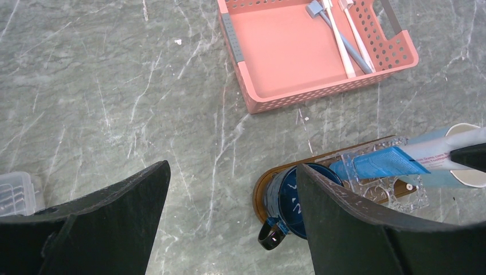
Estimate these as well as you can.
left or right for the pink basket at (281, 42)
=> right
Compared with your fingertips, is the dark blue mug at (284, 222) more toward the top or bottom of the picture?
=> bottom
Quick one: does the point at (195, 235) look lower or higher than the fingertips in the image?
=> lower
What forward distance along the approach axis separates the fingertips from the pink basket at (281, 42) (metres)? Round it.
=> 0.35 metres
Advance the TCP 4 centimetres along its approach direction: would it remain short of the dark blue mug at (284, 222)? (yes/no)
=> no
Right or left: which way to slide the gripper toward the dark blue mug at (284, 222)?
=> right
